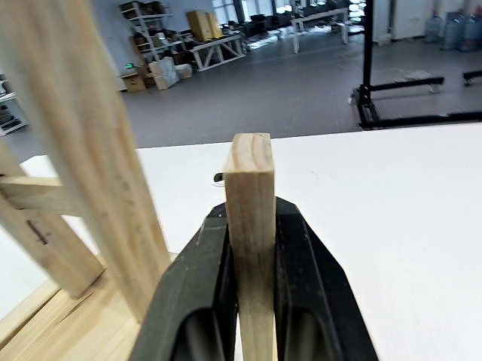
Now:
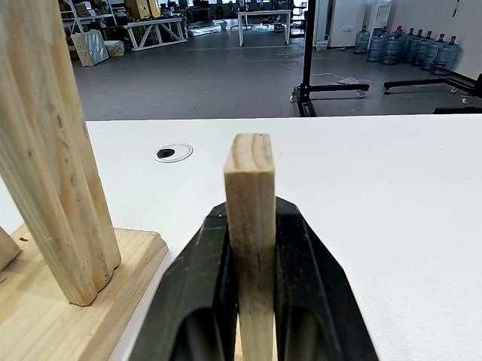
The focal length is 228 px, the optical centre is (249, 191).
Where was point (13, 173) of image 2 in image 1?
[93, 229]
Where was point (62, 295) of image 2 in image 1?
[131, 314]
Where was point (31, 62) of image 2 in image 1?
[103, 147]
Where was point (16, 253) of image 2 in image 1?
[101, 271]
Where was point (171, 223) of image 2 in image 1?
hidden
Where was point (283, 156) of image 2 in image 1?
[334, 178]
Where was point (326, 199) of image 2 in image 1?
[382, 229]
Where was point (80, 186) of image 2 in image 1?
[142, 231]
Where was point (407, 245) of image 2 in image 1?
[481, 290]
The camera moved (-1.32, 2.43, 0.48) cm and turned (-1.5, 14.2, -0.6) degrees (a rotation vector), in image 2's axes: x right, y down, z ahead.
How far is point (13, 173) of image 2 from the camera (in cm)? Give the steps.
Match in image 1: (93, 229)
Lens distortion: small
Corrected for the turn = (93, 229) rotated by (1.5, -14.2, 0.6) degrees = (-9, 229)
Disparity in y = 229 − 173 = 56 px
Pixels from centre = 229 − 191 = 38 px
Depth = (focal length × move down − pixels from centre × move ahead) / disparity = (228 × 2.43 − 38 × 0.48) / 56 = (554.04 − 18.24) / 56 = 535.8 / 56 = 9.6 cm
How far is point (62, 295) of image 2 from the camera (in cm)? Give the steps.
Match in image 1: (131, 314)
Lens distortion: small
Corrected for the turn = (131, 314) rotated by (1.5, -14.2, 0.6) degrees = (48, 327)
Disparity in y = 327 − 295 = 32 px
Pixels from centre = 327 − 191 = 136 px
Depth = (focal length × move down − pixels from centre × move ahead) / disparity = (228 × 2.43 − 136 × 0.48) / 32 = (554.04 − 65.28) / 32 = 488.76 / 32 = 15.3 cm
